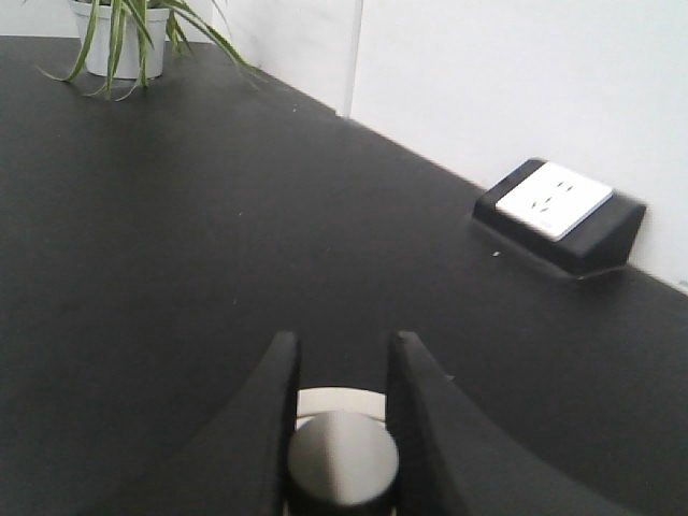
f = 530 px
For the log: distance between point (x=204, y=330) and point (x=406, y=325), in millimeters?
roughly 156 mm

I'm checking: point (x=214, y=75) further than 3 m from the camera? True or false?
false

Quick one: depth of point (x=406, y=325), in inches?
Point (x=406, y=325) sits about 16.7 in away.

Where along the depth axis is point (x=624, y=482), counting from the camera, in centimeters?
Close to 31.0 cm.

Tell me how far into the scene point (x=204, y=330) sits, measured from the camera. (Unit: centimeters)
I'd say 39.1 cm.

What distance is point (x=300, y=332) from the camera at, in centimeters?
It's about 40.1 cm away.

